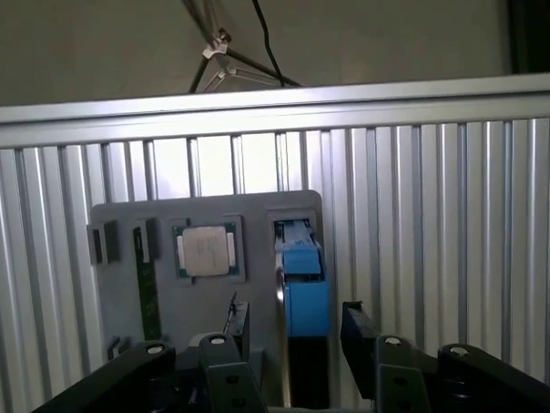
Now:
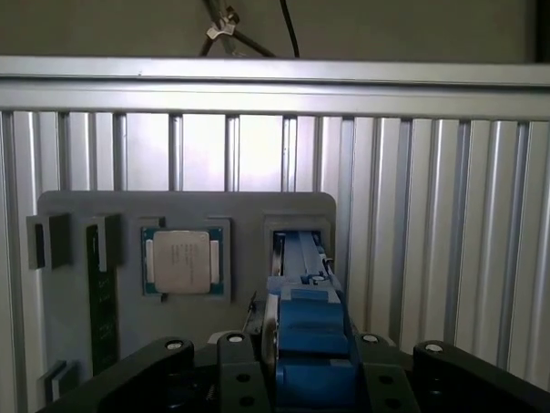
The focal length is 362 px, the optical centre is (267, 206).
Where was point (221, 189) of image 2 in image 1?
[231, 192]
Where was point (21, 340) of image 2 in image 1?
[83, 323]
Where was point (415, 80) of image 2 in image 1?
[375, 97]
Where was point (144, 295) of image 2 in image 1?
[178, 279]
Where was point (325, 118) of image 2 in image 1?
[307, 132]
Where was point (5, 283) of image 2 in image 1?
[67, 278]
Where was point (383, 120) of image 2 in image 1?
[353, 130]
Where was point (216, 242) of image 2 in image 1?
[231, 234]
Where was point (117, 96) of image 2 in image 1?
[144, 127]
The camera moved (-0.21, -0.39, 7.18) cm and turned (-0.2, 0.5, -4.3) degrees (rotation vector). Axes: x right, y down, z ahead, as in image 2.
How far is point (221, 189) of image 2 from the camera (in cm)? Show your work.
Same point in image 1: (231, 192)
Lens distortion: small
Without the rotation = (231, 192) rotated by (0.2, -0.5, 4.3) degrees = (229, 188)
Disparity in x = 229 - 221 = 8 px, too small to triangulate
Depth by eye ≈ 25.1 cm
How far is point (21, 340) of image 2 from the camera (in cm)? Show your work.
Same point in image 1: (83, 323)
Lens distortion: small
Without the rotation = (83, 323) rotated by (0.2, -0.5, 4.3) degrees = (71, 308)
Disparity in x = 71 - 21 = 50 px
Pixels from centre = 71 - 267 = -196 px
Depth = (focal length * move right - pixels from centre * move ahead) / disparity = (362 * (-0.21) - (-196) * 7.18) / 50 = (-76.02 - (-1407.28)) / 50 = 1331.26 / 50 = 26.6 cm
